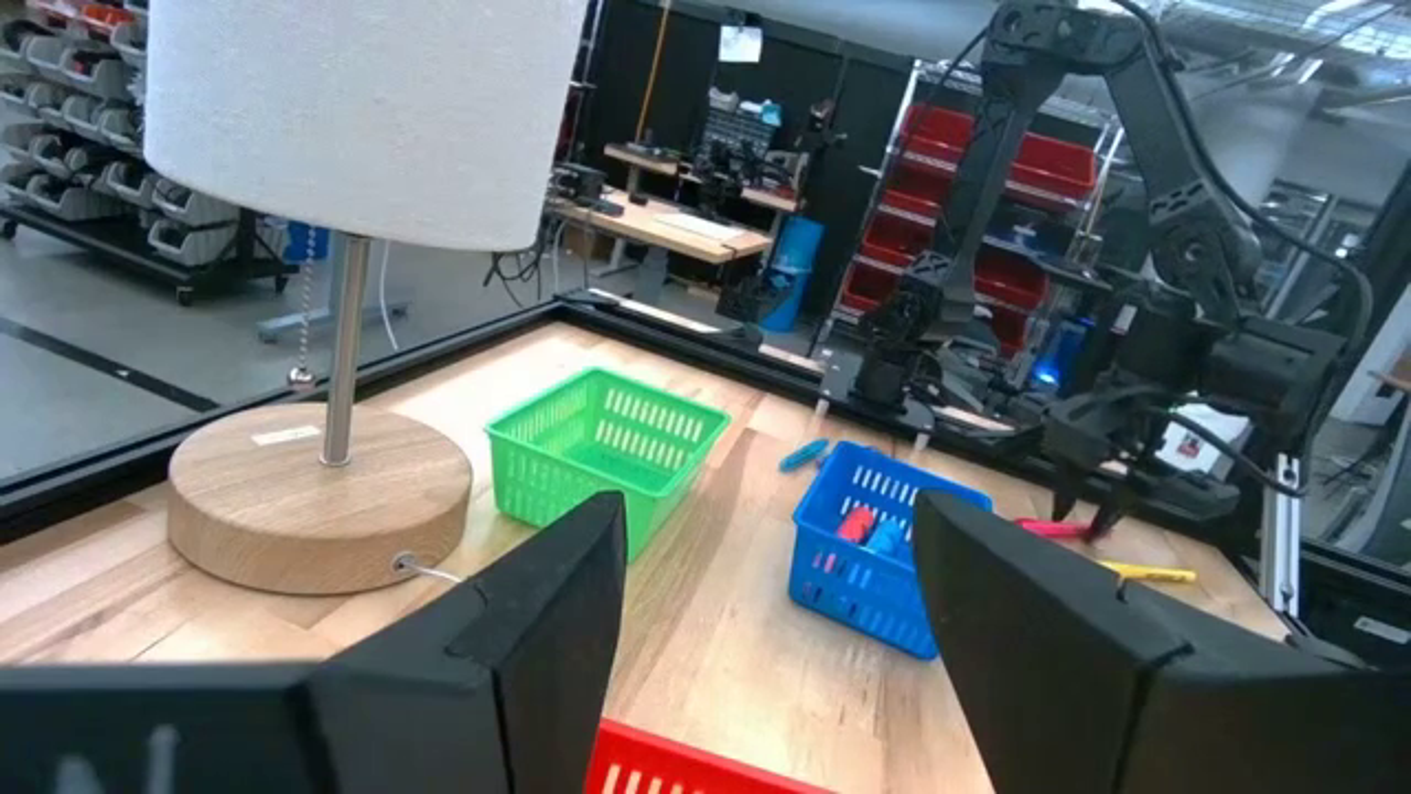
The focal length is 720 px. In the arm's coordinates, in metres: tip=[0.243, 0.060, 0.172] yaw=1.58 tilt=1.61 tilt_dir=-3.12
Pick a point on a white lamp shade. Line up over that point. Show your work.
White lamp shade: pixel (356, 117)
Where the gripper would land: below the image
Error right in the image ≈ -0.157 m
Error up in the image ≈ 0.182 m
Image right, in the arm's axes = (cos(yaw), sin(yaw)) = (cos(1.58), sin(1.58)) = (-0.009, 1.000)
Image up, in the arm's axes = (-sin(yaw), cos(yaw)) = (-1.000, -0.009)
Move = error right * image right + error up * image up = -0.157 * (-0.009, 1.000) + 0.182 * (-1.000, -0.009) = (-0.181, -0.159) m
New position = tip + move = (0.243, 0.060) + (-0.181, -0.159) = (0.062, -0.099) m
Distance to move = sqrt((-0.181)^2 + (-0.159)^2) = 0.241 m
Lined up before the move (within 0.02 m)? 0.241 >= 0.02, so no
